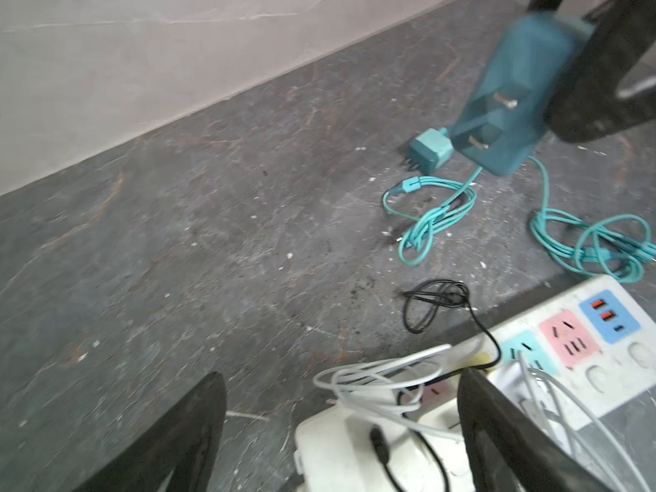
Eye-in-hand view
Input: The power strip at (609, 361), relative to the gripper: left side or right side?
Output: right
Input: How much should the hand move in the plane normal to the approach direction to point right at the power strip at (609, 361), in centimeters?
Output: 21 cm right; 9 cm down
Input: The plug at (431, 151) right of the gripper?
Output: yes
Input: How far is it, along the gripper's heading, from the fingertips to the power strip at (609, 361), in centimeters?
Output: around 9 cm
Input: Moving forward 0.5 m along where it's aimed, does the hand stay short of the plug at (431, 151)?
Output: no
